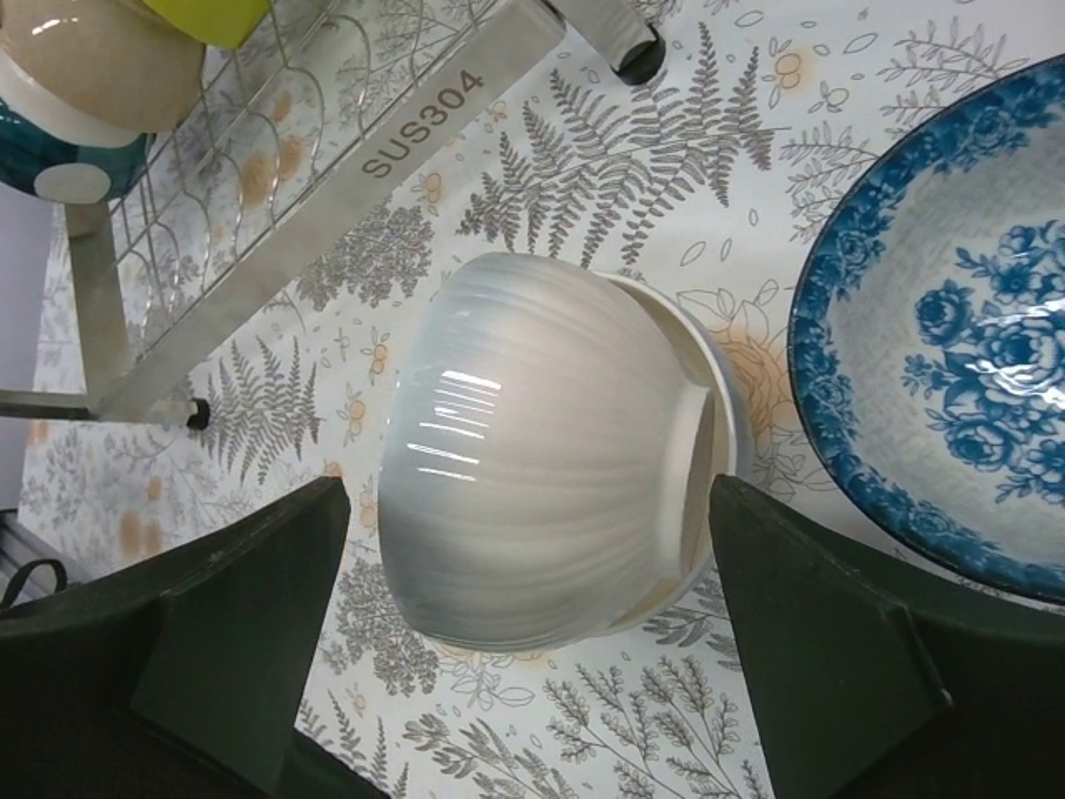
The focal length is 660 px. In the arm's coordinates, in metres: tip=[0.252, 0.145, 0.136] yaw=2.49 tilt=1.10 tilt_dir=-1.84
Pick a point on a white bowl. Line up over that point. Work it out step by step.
White bowl: at (549, 416)
Spot straight below the gripper: (527, 490)
Error right in the picture: about 0.004 m
Error up in the picture: about 0.017 m
Picture right, in the arm's axes = (cos(yaw), sin(yaw)) = (cos(2.49), sin(2.49)) = (-0.795, 0.606)
Picture up, in the arm's axes = (-sin(yaw), cos(yaw)) = (-0.606, -0.795)
Move = error right * picture right + error up * picture up = 0.004 * (-0.795, 0.606) + 0.017 * (-0.606, -0.795) = (-0.013, -0.011) m
Target = tip + move = (0.252, 0.145) + (-0.013, -0.011) = (0.239, 0.134) m
Distance to move = sqrt((-0.013)^2 + (-0.011)^2) = 0.017 m
Lined up already (within 0.02 m)? 0.017 < 0.02, so yes
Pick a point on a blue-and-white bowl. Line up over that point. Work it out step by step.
Blue-and-white bowl: at (926, 342)
Spot straight below the gripper: (527, 490)
Error right in the picture: about 0.072 m
Error up in the picture: about 0.042 m
Picture right, in the arm's axes = (cos(yaw), sin(yaw)) = (cos(2.49), sin(2.49)) = (-0.795, 0.606)
Picture up, in the arm's axes = (-sin(yaw), cos(yaw)) = (-0.606, -0.795)
Move = error right * picture right + error up * picture up = 0.072 * (-0.795, 0.606) + 0.042 * (-0.606, -0.795) = (-0.083, 0.010) m
Target = tip + move = (0.252, 0.145) + (-0.083, 0.010) = (0.169, 0.155) m
Distance to move = sqrt((-0.083)^2 + 0.010^2) = 0.084 m
Lined up already (within 0.02 m)? 0.084 >= 0.02, so no
